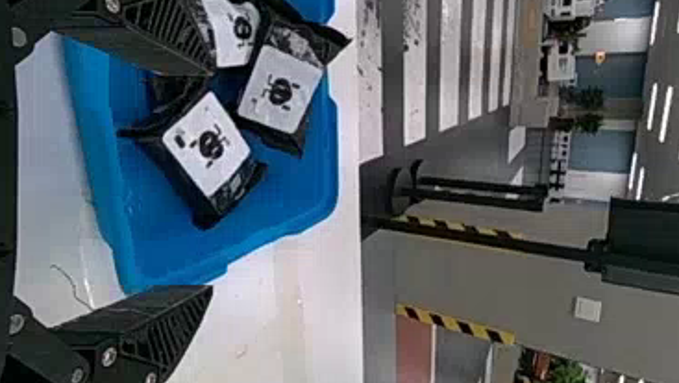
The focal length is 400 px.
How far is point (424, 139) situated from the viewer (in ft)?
9.803

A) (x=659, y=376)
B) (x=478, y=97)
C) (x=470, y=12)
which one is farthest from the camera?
(x=478, y=97)

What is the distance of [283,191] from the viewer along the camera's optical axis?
1.407 feet

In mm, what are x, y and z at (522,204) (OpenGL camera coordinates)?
(1035, -72, -2222)

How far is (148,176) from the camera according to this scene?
1.041ft

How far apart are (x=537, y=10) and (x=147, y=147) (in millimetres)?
7209

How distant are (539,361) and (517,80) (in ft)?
21.837

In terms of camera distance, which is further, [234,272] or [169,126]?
[234,272]

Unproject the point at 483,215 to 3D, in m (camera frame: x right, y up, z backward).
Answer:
(0.950, -0.157, -2.605)

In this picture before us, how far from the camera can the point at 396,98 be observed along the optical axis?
2.498 meters

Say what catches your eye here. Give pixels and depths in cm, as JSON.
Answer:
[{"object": "packets", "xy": [209, 145], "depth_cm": 31.5}, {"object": "bin", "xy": [308, 197], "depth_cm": 42.5}]

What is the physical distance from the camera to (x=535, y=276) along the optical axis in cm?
227.1

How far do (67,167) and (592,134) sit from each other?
37.481ft

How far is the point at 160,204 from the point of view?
33.0cm

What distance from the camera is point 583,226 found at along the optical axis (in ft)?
7.761

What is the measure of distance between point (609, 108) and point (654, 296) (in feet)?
29.959

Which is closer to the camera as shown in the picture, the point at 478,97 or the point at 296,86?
the point at 296,86

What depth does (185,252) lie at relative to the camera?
30.6cm
